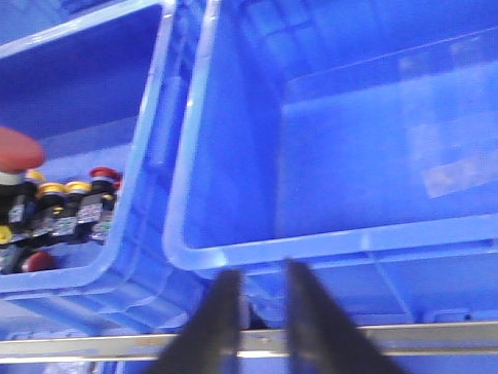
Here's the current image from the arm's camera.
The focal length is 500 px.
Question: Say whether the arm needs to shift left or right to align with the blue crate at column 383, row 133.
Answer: right

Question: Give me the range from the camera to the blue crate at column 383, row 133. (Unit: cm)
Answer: 53.2

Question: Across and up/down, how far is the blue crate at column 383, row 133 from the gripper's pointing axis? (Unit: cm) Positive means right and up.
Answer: 13.0, -8.4

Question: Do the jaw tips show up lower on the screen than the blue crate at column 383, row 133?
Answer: yes

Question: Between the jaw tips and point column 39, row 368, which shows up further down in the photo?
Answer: point column 39, row 368

